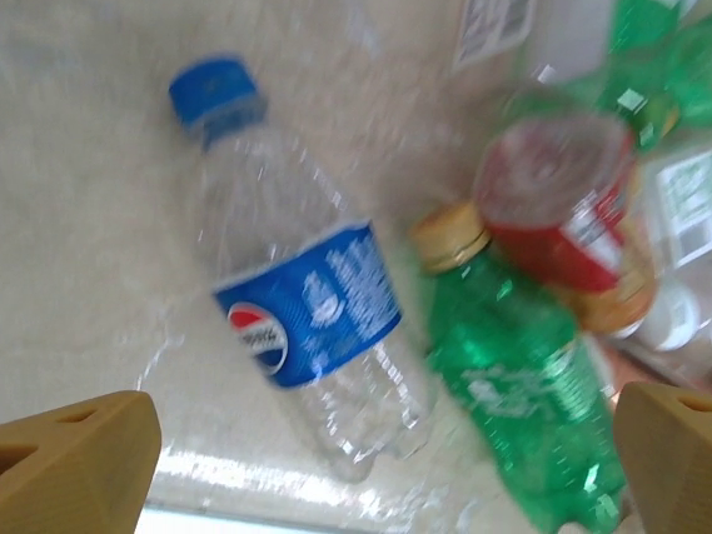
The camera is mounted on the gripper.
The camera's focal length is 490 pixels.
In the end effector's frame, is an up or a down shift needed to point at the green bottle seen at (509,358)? Down.
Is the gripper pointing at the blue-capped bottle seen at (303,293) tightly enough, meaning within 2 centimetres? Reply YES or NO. NO.
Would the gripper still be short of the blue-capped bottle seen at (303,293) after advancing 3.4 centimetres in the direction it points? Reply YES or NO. YES.
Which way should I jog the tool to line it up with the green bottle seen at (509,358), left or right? Right.
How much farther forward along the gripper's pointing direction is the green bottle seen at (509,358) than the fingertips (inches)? 3.3 inches.
